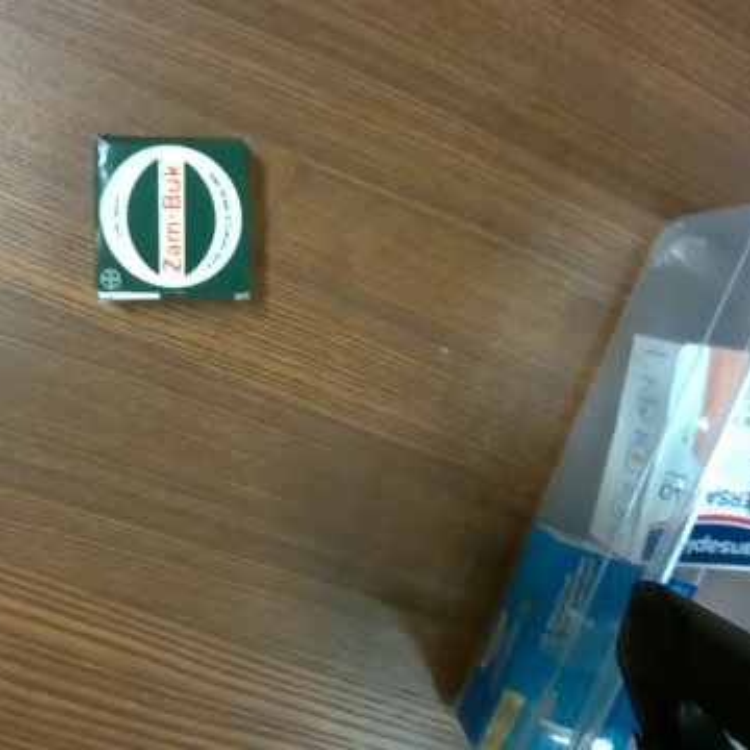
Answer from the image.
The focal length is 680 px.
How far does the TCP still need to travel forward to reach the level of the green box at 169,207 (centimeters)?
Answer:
21
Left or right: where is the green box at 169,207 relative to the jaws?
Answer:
left
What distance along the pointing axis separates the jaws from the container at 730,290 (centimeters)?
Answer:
19
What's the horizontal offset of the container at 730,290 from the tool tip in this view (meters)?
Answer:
right 0.18
